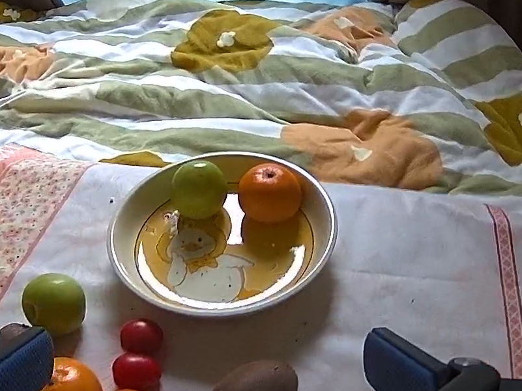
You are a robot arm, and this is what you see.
If a robot sorting these two by position mixed up its rule and ordered them left-to-right instead of right-to-left, which comes first, the orange at (268, 191) or the green apple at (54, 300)?
Answer: The green apple
When pixel columns are numbered from the left, which object has the smaller column index, the orange at (268, 191) or the green apple?
Answer: The green apple
